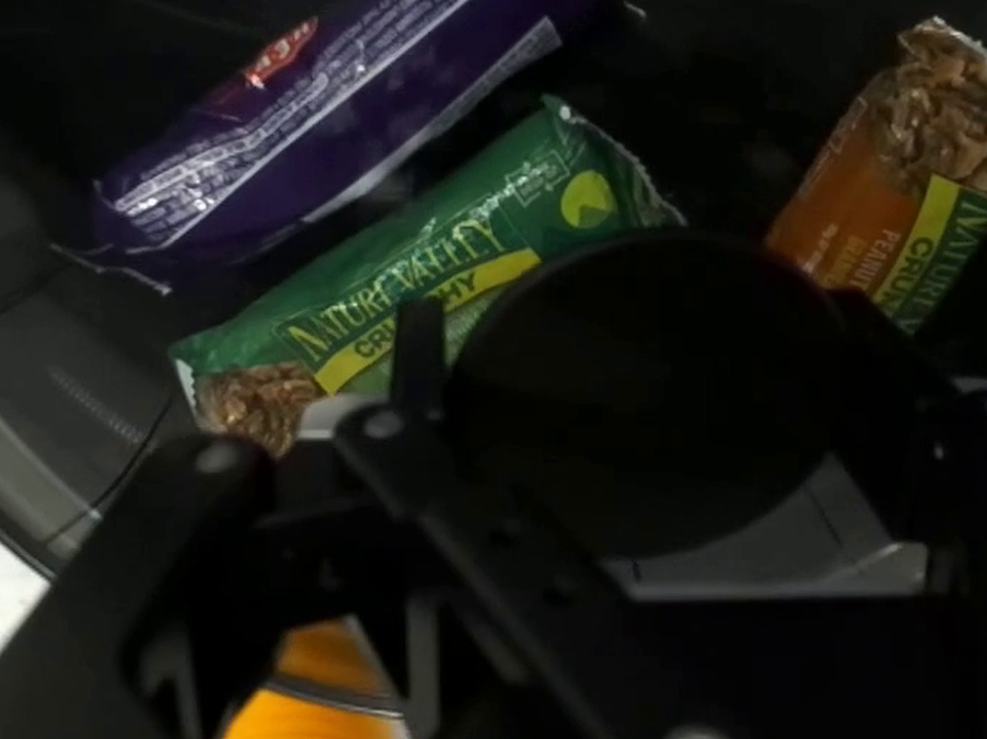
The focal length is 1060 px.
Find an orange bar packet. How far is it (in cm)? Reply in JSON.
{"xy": [890, 195], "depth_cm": 24.7}
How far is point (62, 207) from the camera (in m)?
0.264
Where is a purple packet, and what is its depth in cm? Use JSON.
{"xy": [369, 55], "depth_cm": 22.2}
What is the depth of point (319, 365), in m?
0.266
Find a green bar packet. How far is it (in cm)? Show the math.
Location: (369, 265)
Edge pixels: (244, 368), (627, 152)
Size in the image = √((627 − 244)² + (368 − 152)²) = 440 px
True size ≈ 10.9 cm
Depth = focal length × true size ÷ size in the image = 1060 × 10.9 ÷ 440 = 26.3 cm
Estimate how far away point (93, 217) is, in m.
0.239
